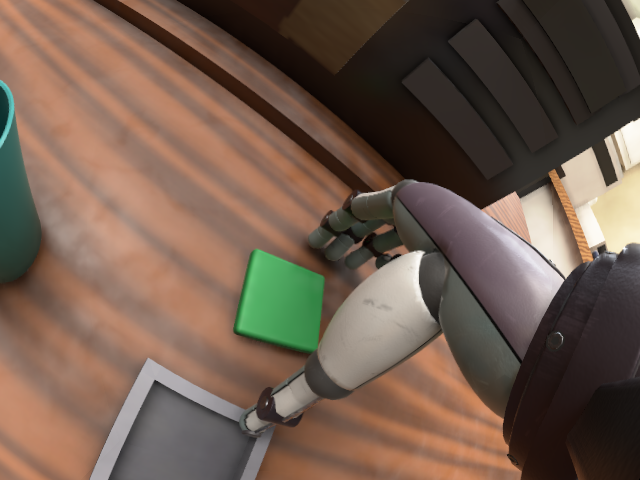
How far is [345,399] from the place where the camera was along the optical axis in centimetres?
19.3

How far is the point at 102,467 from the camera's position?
0.08 metres

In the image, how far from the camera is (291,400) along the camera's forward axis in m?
0.11

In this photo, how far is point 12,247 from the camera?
0.08m

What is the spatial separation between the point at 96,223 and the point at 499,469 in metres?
0.51

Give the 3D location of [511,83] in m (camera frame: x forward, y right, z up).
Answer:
(0.203, 0.172, 0.141)

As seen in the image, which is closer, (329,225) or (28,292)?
(28,292)

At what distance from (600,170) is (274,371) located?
2.10 metres

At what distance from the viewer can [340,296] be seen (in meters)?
0.23

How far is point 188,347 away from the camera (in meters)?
0.15

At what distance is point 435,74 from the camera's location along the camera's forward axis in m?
0.23

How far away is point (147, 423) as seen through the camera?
114mm

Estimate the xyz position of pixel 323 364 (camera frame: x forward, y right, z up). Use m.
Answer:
(0.098, 0.001, -0.043)

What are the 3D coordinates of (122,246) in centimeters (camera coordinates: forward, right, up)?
(14.6, -11.5, -0.4)

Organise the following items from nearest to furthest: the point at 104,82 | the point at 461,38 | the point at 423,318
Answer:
the point at 423,318
the point at 104,82
the point at 461,38

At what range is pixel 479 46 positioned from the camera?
19.1 centimetres

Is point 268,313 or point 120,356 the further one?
point 268,313

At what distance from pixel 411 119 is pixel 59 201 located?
0.31 metres

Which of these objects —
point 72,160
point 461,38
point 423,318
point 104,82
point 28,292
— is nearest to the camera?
point 423,318

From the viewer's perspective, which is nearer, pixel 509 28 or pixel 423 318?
pixel 423 318

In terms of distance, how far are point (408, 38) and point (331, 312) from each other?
0.25 meters

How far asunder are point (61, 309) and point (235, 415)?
0.361 feet

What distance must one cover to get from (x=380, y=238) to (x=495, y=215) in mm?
528
